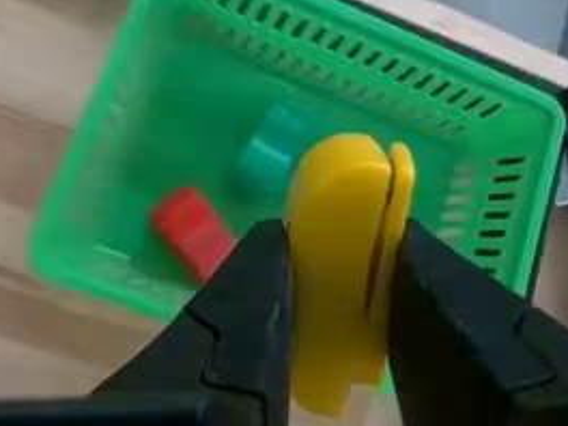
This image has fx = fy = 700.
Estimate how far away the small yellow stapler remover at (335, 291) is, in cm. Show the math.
Physical size ≈ 4.5 cm
Opposite edges: (317, 414), (360, 133)
Size in pixels = √((360 − 317)² + (414 − 133)²) = 284 px
Distance = focal length × physical size ÷ size in pixels = 700 × 4.5 ÷ 284 = 11.1 cm
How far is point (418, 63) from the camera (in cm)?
24.2
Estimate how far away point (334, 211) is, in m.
0.101
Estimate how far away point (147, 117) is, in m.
0.260
